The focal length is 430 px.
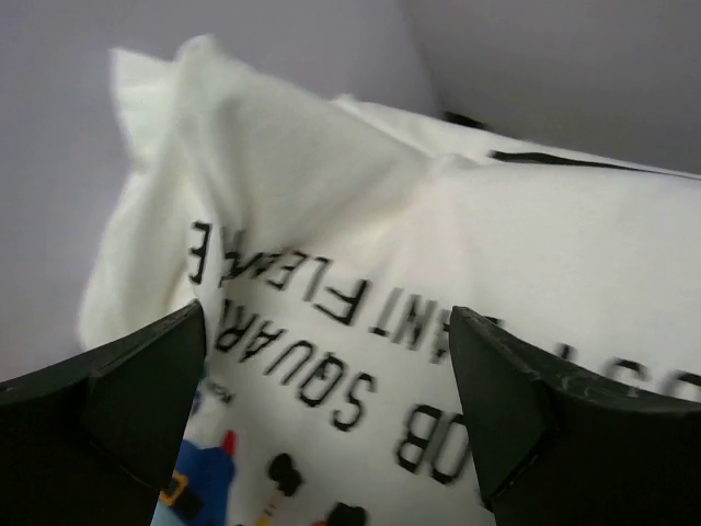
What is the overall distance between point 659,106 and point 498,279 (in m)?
0.114

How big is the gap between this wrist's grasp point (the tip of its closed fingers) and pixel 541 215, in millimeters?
95

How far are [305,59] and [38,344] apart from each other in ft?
0.629

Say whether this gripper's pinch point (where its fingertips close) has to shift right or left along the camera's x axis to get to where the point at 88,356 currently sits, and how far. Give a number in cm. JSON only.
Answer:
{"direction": "left", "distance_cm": 5.3}

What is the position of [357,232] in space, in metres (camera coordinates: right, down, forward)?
(0.007, -0.015, 0.192)

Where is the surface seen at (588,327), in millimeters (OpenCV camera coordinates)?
(85, 21, 147)

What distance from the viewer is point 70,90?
0.525 feet

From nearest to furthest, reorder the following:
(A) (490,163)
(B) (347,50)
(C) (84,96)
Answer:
(C) (84,96), (A) (490,163), (B) (347,50)

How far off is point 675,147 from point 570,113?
0.052 meters

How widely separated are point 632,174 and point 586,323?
2.70 inches

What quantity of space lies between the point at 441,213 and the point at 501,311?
5.1 centimetres

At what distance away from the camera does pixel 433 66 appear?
279 mm

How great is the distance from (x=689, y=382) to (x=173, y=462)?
15.6 centimetres

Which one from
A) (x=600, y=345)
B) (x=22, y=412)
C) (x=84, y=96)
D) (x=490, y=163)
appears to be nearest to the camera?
(x=22, y=412)

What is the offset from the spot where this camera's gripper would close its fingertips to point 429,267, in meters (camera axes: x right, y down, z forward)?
(0.042, -0.016, 0.028)

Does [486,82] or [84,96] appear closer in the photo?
[84,96]

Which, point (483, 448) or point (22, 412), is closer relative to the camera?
point (22, 412)

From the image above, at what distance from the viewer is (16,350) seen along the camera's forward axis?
19.2cm

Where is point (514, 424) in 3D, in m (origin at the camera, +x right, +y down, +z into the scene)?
(0.037, 0.034, 0.092)

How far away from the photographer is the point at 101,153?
0.178 meters

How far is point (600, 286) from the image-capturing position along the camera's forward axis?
15.1cm

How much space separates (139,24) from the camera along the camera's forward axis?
0.165 meters

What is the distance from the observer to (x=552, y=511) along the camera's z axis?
78 millimetres

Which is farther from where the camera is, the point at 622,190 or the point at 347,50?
the point at 347,50

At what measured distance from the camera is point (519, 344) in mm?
102

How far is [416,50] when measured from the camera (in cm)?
27.4

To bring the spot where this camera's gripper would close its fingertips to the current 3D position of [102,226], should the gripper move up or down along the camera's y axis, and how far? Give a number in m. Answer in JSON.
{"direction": "up", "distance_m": 0.035}
